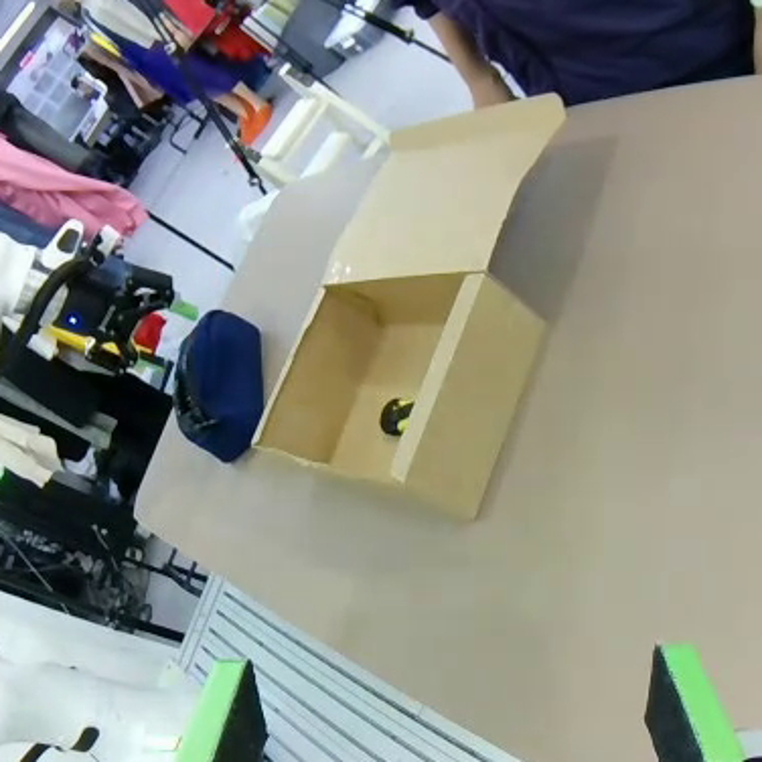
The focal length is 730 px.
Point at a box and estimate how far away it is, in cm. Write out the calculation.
Location: (412, 321)
Endpoints: (364, 481), (506, 106)
Size in pixels = √((506 − 364)² + (481 − 106)²) = 401 px
Real size ≈ 38.9 cm
Distance from the camera = focal length × real size ÷ size in pixels = 730 × 38.9 ÷ 401 = 70.8 cm
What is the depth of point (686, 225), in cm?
55.0
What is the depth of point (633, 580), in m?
0.475
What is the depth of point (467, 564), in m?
0.580
